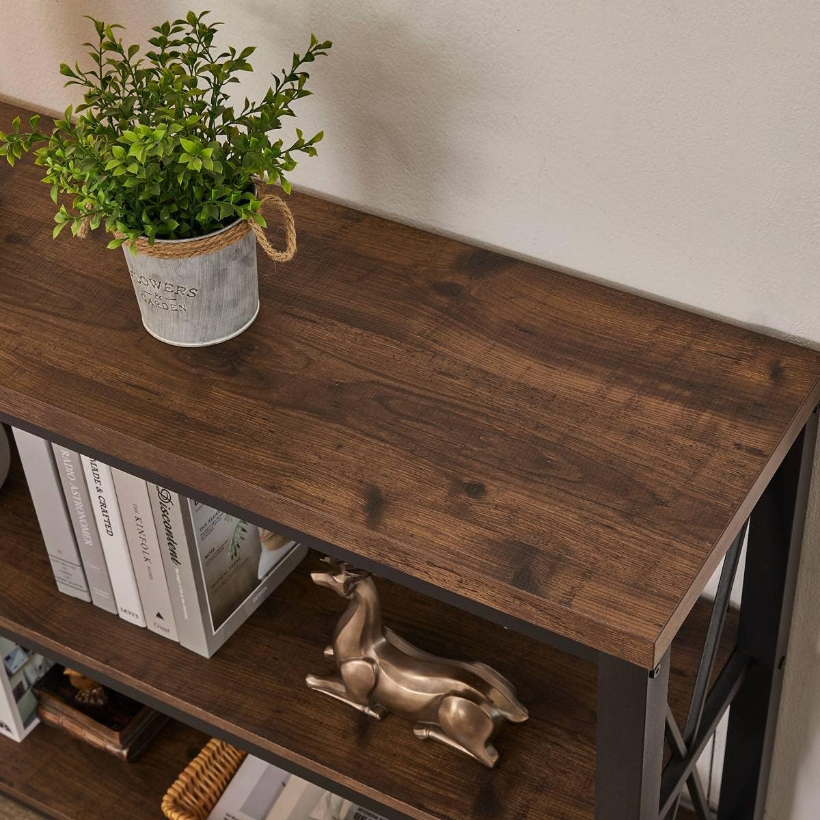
Not the pixel distance, the real one: how far is the surface at column 814, row 548 from the book located at column 52, row 514 in m? Answer: About 0.77 meters
What's the spatial distance between the brass deer figurine located at column 410, row 675 and the surface at column 237, row 501 in m? Answer: About 0.32 meters
I want to know how far the brass deer figurine is from the camera. (in m) Answer: About 1.66 meters
How far off is the book located at column 52, row 514 from whoever took this picture in m? Answer: About 1.78 meters
Estimate the camera's range to the surface at column 225, row 664. (in m) Answer: About 1.75 meters
Please tell me the depth of the galvanized metal pot as seen from the camera. (in m) Answer: About 1.51 meters
